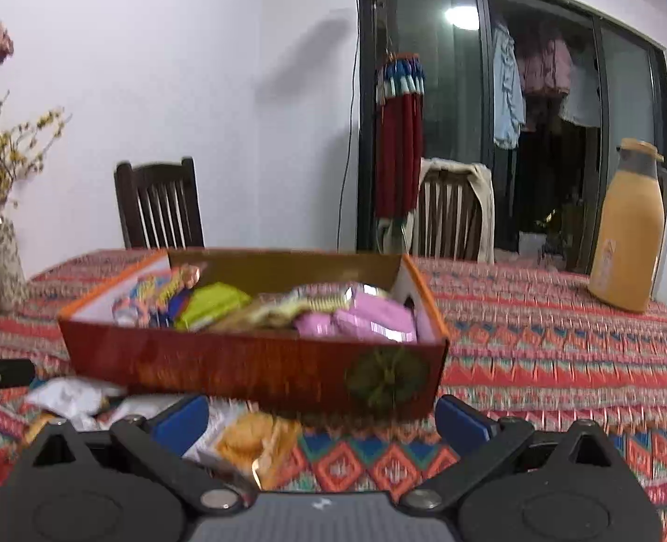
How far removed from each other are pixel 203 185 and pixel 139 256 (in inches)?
30.28

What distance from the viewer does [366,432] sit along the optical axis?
232mm

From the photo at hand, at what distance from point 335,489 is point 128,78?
1.146 meters

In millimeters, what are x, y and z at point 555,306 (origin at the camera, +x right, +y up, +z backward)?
(358, -45, -479)

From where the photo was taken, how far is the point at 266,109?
182.6 centimetres

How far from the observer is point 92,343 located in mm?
240

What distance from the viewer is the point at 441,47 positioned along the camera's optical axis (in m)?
1.774

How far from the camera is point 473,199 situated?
62.03 inches

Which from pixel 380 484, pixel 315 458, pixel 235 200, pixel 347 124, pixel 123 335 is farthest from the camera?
pixel 347 124

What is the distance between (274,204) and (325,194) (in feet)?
0.985

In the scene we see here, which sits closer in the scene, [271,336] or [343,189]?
[271,336]

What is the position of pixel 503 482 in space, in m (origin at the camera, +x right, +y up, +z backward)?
(0.034, -0.039, -0.052)

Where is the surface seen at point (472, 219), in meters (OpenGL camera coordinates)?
(0.685, 0.271, -1.625)

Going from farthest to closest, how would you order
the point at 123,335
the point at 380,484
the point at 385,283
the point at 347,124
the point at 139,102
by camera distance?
the point at 347,124 → the point at 139,102 → the point at 385,283 → the point at 123,335 → the point at 380,484

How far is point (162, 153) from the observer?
1.065 m

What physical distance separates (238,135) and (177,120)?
56.8 cm

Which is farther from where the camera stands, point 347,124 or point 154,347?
point 347,124

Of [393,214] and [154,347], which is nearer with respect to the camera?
[154,347]

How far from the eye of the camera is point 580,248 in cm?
313.3

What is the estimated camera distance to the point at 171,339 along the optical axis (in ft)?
0.757

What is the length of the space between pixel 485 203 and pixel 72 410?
1691 millimetres

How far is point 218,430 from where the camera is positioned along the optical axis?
0.699ft

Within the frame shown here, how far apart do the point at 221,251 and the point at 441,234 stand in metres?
1.369
